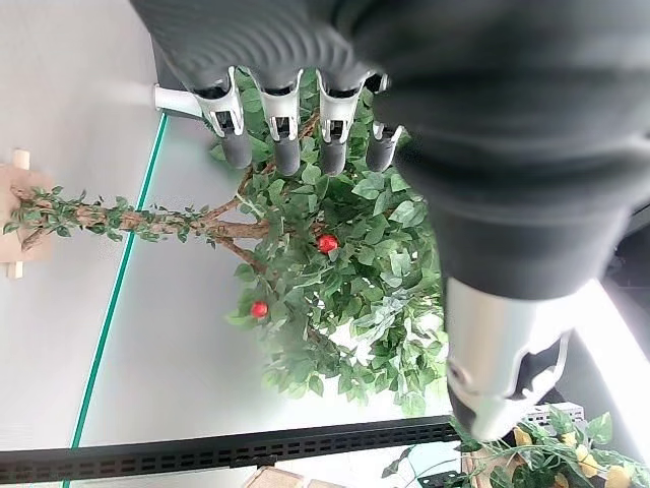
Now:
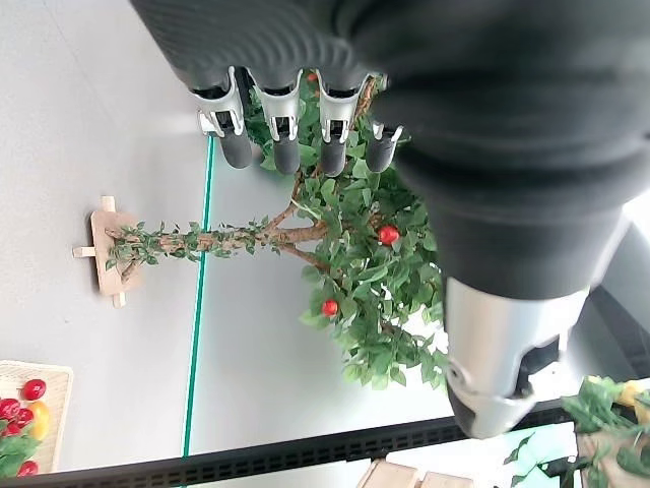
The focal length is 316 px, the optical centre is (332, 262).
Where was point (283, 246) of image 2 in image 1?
[220, 239]
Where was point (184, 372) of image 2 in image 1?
[85, 362]
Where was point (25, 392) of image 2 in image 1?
out of view
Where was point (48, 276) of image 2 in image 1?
out of view
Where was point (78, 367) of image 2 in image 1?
out of view
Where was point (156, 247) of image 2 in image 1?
[71, 217]
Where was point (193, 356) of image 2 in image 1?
[99, 345]
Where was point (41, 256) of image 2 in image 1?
out of view
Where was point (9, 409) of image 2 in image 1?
out of view
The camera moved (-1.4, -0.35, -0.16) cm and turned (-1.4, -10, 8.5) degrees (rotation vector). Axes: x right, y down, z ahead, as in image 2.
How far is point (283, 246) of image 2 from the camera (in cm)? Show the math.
Match in image 1: (220, 239)
Lens distortion: small
Without the rotation = (220, 239) rotated by (1.4, 10, -8.5) degrees = (276, 245)
Disparity in x = 276 − 283 = -7 px, too small to triangulate
Depth by eye ≈ 65.4 cm
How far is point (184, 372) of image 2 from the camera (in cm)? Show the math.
Match in image 1: (85, 362)
Lens distortion: small
Without the rotation = (85, 362) rotated by (1.4, 10, -8.5) degrees = (179, 371)
Disparity in x = 179 − 184 = -5 px, too small to triangulate
Depth by eye ≈ 98.4 cm
